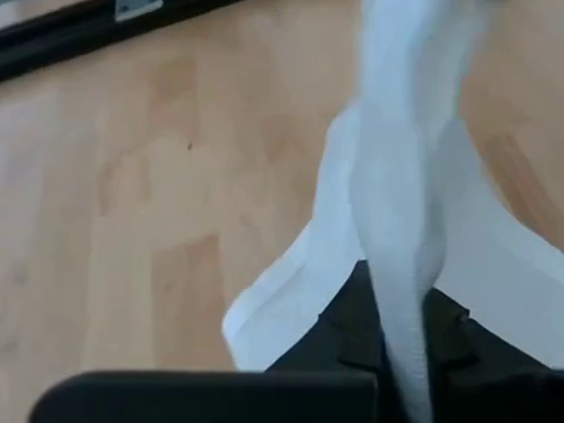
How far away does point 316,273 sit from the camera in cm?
26.1

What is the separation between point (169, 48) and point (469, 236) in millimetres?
361

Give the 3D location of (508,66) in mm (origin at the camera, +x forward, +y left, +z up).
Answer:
(319, -177, 115)

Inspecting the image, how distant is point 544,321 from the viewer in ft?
0.678

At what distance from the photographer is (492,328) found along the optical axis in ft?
0.693

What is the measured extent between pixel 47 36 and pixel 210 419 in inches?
22.48

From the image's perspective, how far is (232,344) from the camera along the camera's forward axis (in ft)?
0.854

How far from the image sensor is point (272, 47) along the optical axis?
1.364 ft

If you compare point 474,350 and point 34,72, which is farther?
point 34,72

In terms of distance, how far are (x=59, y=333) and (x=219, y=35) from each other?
1.011 feet

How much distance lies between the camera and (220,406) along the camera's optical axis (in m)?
0.036

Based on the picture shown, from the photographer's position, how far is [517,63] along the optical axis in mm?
318

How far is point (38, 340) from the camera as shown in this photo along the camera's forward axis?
0.306 meters

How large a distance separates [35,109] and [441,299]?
1.590 ft

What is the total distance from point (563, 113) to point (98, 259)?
0.346m

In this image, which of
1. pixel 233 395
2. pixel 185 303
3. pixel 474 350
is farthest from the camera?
pixel 185 303

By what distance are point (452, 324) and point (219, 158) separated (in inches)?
11.84

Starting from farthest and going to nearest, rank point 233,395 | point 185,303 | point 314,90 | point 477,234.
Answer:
point 314,90
point 185,303
point 477,234
point 233,395

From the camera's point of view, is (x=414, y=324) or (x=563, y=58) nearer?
(x=414, y=324)

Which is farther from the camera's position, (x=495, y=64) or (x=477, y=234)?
(x=495, y=64)

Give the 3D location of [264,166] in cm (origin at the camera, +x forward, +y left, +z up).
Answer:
(33.3, 1.2, 3.4)

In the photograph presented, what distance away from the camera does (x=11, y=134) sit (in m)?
0.449

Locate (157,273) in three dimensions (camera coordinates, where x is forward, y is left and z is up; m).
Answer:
(0.308, 0.083, -0.042)
